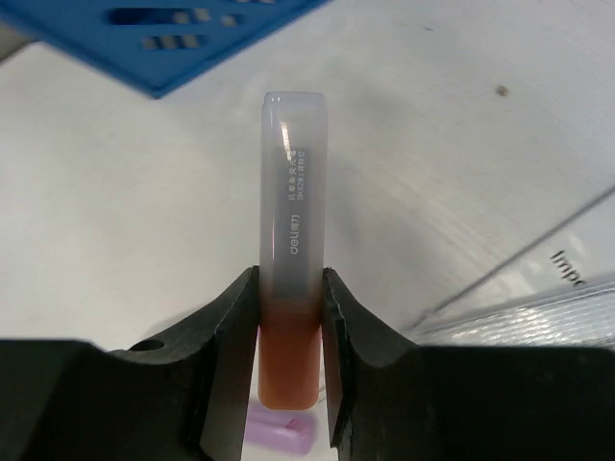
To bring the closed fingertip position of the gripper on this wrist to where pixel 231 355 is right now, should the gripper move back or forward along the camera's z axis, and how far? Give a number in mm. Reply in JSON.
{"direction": "back", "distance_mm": 65}

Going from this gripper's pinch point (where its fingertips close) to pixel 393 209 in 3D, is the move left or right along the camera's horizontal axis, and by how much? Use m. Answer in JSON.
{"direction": "right", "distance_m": 0.057}

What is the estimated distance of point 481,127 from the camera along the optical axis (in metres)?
0.21

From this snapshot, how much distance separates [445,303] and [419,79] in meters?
0.13

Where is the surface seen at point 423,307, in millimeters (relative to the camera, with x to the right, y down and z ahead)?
(67, 42, 219)

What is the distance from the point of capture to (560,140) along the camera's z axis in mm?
204

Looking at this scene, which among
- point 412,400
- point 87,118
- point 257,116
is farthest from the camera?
point 87,118

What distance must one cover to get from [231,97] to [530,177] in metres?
0.19

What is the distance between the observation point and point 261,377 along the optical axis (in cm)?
14.0

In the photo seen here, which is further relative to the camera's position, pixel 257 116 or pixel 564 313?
pixel 257 116

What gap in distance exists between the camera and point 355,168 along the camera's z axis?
0.23 m

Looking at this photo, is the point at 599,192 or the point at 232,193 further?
the point at 232,193

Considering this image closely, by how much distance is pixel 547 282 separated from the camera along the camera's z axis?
0.647ft

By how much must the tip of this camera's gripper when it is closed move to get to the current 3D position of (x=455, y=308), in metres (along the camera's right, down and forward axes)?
(0.090, 0.025, 0.063)

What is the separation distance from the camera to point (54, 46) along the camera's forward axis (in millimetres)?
181

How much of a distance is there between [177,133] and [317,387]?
19.6cm

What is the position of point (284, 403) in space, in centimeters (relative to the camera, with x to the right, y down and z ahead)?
(-0.9, 6.3, 14.1)

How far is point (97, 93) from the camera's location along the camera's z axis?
273 millimetres

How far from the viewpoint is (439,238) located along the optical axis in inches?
8.56

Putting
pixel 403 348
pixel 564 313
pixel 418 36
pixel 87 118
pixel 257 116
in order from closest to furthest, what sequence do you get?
pixel 403 348 → pixel 564 313 → pixel 418 36 → pixel 257 116 → pixel 87 118

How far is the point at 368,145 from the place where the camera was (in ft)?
0.75

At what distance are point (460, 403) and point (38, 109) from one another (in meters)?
0.35

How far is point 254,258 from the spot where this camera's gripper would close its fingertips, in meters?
0.10

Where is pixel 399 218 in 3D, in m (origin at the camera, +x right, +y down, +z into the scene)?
(0.054, -0.010, 0.224)

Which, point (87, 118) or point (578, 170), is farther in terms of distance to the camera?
point (87, 118)

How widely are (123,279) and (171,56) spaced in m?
0.15

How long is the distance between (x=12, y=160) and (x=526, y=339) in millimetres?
378
